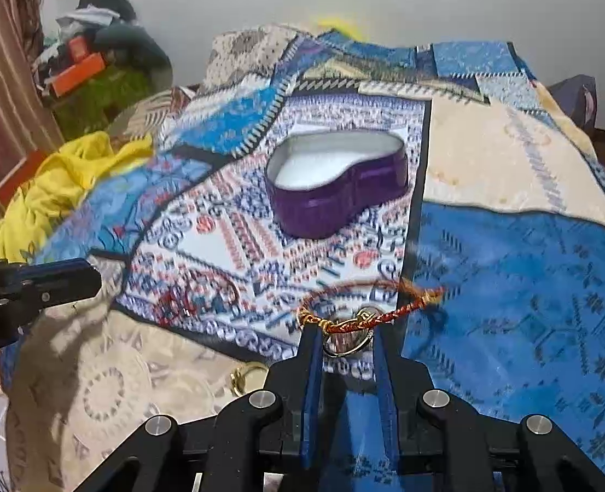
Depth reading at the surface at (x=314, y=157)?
It's about 0.260 m away.
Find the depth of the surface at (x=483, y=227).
The depth is 0.186 m.
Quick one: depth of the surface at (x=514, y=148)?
Its depth is about 0.257 m.
